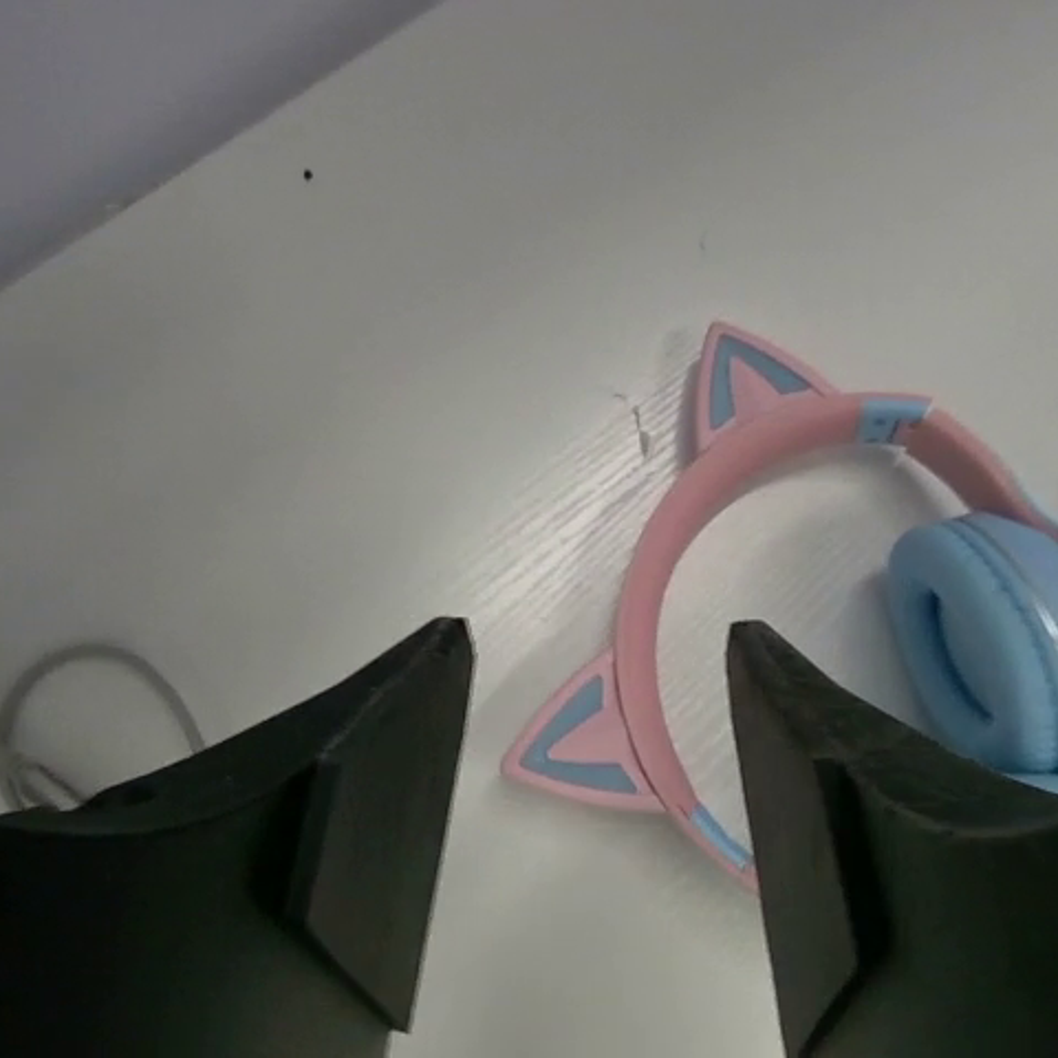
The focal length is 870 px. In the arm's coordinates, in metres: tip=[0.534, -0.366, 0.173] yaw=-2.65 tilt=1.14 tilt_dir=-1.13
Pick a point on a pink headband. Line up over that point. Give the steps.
Pink headband: at (594, 748)
Spot straight below the gripper: (573, 693)
Gap right in the image ≈ 0.007 m
Gap up in the image ≈ -0.017 m
Image right, in the arm's axes = (cos(yaw), sin(yaw)) = (cos(-2.65), sin(-2.65)) = (-0.882, -0.472)
Image up, in the arm's axes = (-sin(yaw), cos(yaw)) = (0.472, -0.882)
Move = gap right × image right + gap up × image up = 0.007 × (-0.882, -0.472) + (-0.017) × (0.472, -0.882) = (-0.014, 0.012) m
Target = tip + move = (0.534, -0.366) + (-0.014, 0.012) = (0.520, -0.354) m
Length of the move = √((-0.014)² + 0.012²) = 0.018 m
Lined up before moving (within 0.02 m)? 0.018 < 0.02, so yes
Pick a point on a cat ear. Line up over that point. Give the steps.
Cat ear: at (746, 373)
Spot straight below the gripper: (573, 693)
Gap right in the image ≈ 0.061 m
Gap up in the image ≈ 0.111 m
Image right, in the arm's axes = (cos(yaw), sin(yaw)) = (cos(-2.65), sin(-2.65)) = (-0.882, -0.472)
Image up, in the arm's axes = (-sin(yaw), cos(yaw)) = (0.472, -0.882)
Move = gap right × image right + gap up × image up = 0.061 × (-0.882, -0.472) + 0.111 × (0.472, -0.882) = (-0.001, -0.127) m
Target = tip + move = (0.534, -0.366) + (-0.001, -0.127) = (0.533, -0.493) m
Length of the move = √((-0.001)² + (-0.127)²) = 0.127 m
Lined up before moving (within 0.02 m)? 0.127 ≥ 0.02, so no
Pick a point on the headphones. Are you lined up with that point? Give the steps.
Headphones: at (1026, 655)
Spot straight below the gripper: (573, 693)
Gap right in the image ≈ 0.123 m
Gap up in the image ≈ 0.006 m
Image right, in the arm's axes = (cos(yaw), sin(yaw)) = (cos(-2.65), sin(-2.65)) = (-0.882, -0.472)
Image up, in the arm's axes = (-sin(yaw), cos(yaw)) = (0.472, -0.882)
Move = gap right × image right + gap up × image up = 0.123 × (-0.882, -0.472) + 0.006 × (0.472, -0.882) = (-0.106, -0.063) m
Target = tip + move = (0.534, -0.366) + (-0.106, -0.063) = (0.428, -0.429) m
Length of the move = √((-0.106)² + (-0.063)²) = 0.123 m
Lined up (within 0.02 m)? 0.123 ≥ 0.02, so no
